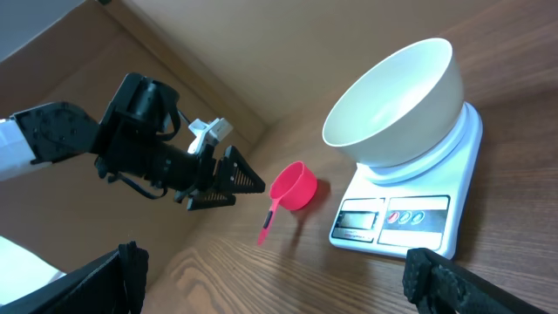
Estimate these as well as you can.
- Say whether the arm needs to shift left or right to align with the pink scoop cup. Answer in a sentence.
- To bring the tool in line with the pink scoop cup, nudge it right.
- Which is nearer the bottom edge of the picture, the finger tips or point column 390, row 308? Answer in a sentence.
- Point column 390, row 308 is closer to the bottom edge than the finger tips.
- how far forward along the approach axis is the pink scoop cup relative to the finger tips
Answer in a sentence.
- The approach-axis offset between the TCP and the pink scoop cup is 34.5 cm.
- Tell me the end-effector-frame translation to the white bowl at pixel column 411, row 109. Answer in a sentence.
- In the end effector's own frame, reaching the white bowl takes a move of 12.1 cm to the right, 0.4 cm up and 17.7 cm forward.
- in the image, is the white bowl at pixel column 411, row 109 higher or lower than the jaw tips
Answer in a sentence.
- The white bowl at pixel column 411, row 109 is higher in the image.
